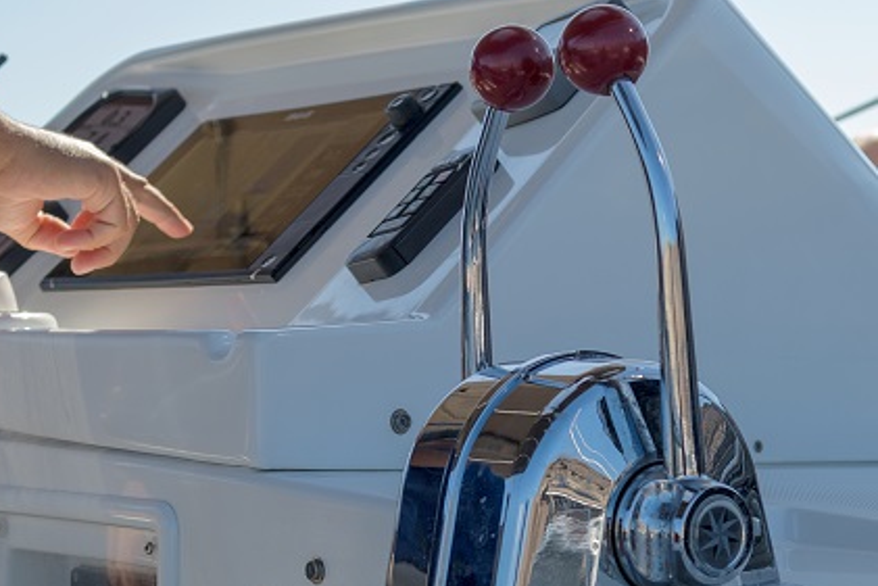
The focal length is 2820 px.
1. I'm wondering how far the chrome throttle lever at x=680, y=501 is from the chrome lever arm at x=614, y=71.
[A] 1.1 ft
[B] 0.3 ft
[C] 0.6 ft
C
2. I'd like the distance from the camera to the chrome throttle lever at x=680, y=501.
[A] 3.5 ft
[B] 7.7 ft
[C] 35.7 ft
[D] 16.5 ft
A
3. how long is the chrome lever arm at x=614, y=71
[A] 0.3 ft
[B] 1.2 ft
[C] 0.6 ft
C
4. What depth does the camera see the black display bezel at x=305, y=222 at?
[A] 5.5 ft
[B] 8.6 ft
A
